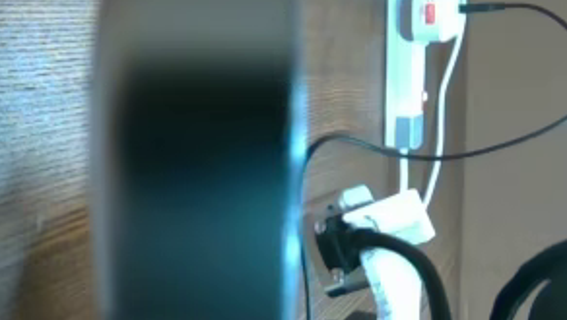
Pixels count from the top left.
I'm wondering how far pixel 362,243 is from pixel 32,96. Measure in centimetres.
They're about 13.9 centimetres apart.
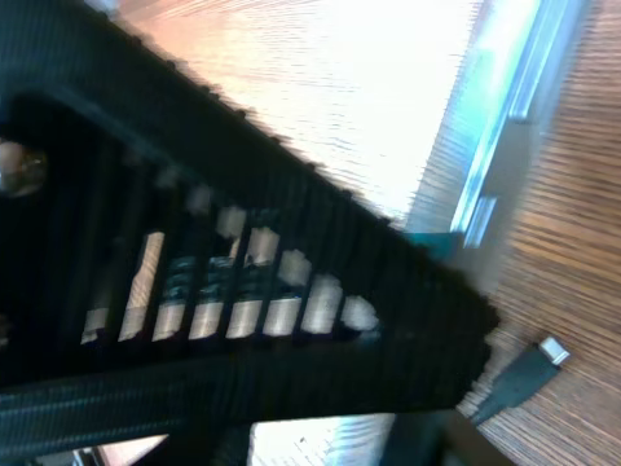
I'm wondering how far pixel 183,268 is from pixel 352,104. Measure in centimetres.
They're about 19.2 centimetres apart.
